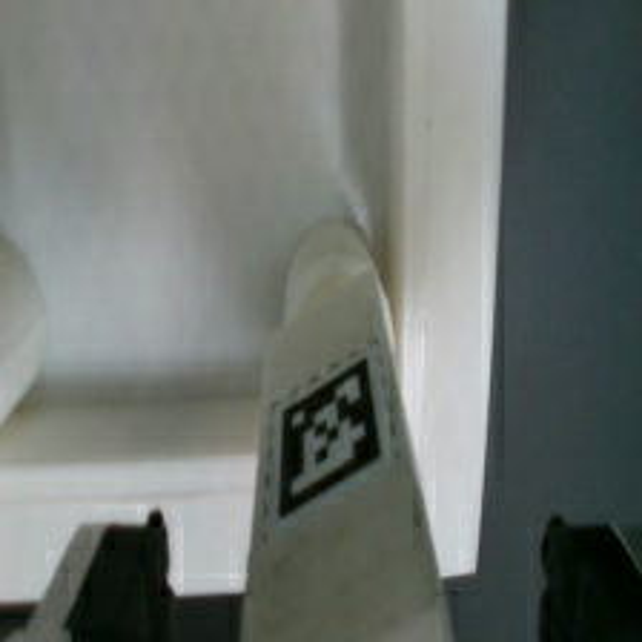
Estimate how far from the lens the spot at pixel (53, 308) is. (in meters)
Around 0.153 meters

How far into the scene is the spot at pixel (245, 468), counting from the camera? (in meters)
Around 0.139 meters

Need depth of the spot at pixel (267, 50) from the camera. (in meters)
Around 0.143 meters

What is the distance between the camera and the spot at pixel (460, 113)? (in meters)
Around 0.123 meters

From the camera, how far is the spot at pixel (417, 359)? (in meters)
Around 0.134 meters

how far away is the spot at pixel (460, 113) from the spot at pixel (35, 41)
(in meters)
Around 0.128 meters

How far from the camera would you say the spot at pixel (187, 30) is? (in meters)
Around 0.141 meters

